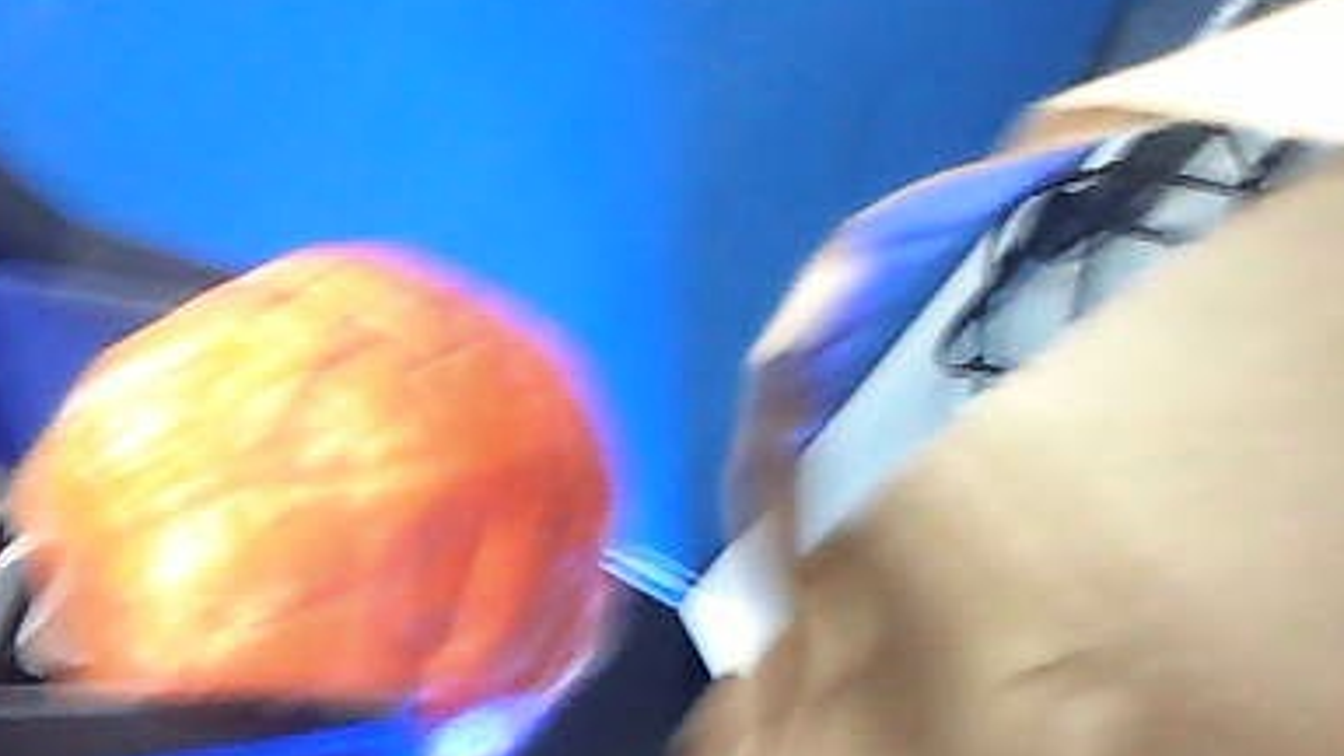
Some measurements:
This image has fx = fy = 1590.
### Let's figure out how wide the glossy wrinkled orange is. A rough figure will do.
74 millimetres

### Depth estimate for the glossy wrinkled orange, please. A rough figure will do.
192 millimetres

